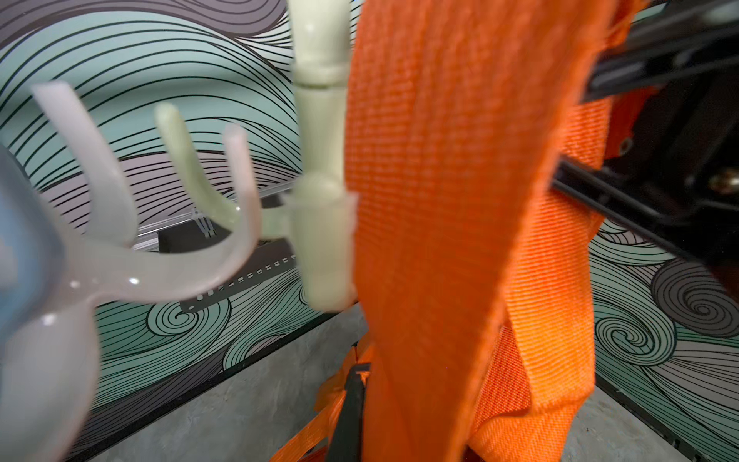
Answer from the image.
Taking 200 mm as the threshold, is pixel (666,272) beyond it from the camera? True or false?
true

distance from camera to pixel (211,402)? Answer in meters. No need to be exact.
0.58 m

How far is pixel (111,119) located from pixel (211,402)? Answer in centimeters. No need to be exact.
55 cm

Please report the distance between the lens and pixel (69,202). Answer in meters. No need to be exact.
0.35 m

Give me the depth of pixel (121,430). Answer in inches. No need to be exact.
22 in

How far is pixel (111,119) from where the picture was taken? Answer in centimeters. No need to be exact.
33 cm

